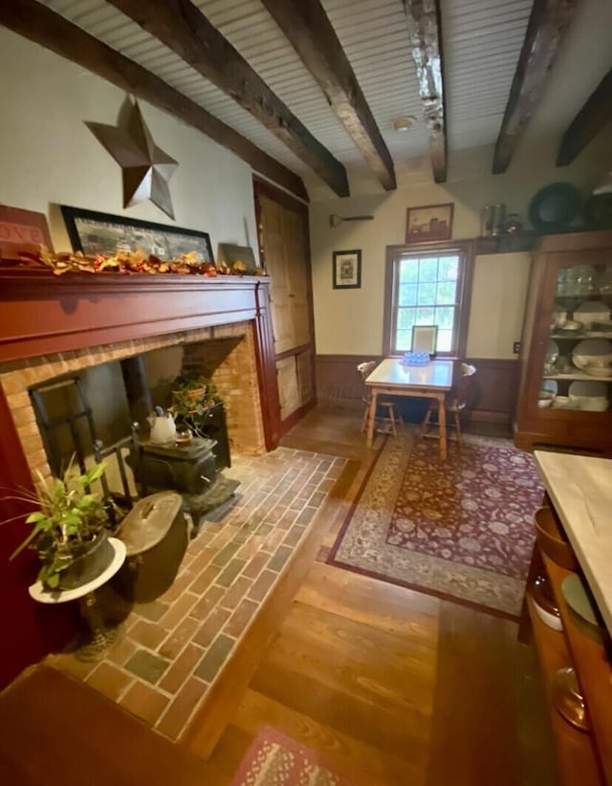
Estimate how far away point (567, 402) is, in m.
3.104
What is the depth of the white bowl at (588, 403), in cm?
303.7
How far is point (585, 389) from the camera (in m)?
3.051
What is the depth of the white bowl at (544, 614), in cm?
110.4
